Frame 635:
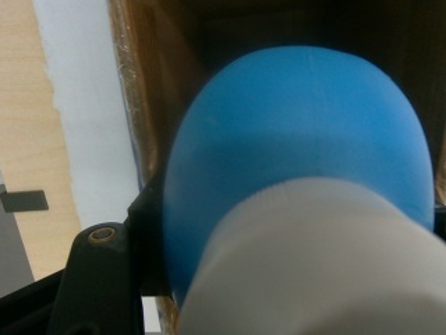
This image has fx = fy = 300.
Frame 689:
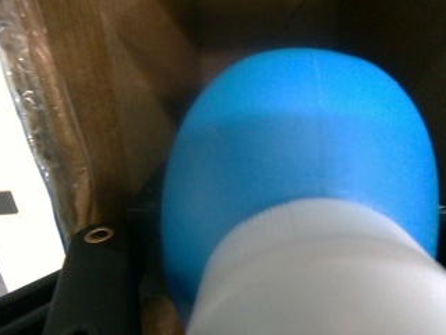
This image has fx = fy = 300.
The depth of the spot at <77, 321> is 6.3 cm.
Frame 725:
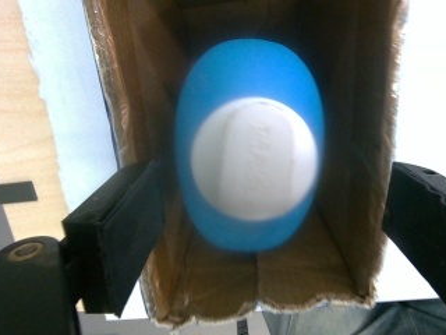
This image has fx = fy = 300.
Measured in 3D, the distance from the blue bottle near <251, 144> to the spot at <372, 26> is 6.2 cm.
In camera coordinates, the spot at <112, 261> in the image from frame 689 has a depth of 7.9 cm.
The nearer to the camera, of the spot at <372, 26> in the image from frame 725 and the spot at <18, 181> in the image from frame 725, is the spot at <372, 26> in the image from frame 725.
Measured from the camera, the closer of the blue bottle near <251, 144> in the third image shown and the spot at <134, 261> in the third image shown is the spot at <134, 261> in the third image shown.
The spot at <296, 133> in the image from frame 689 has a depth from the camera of 7.2 cm.
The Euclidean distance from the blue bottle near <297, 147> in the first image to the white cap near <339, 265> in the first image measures 3.2 cm.
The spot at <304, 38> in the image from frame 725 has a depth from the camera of 20.7 cm.
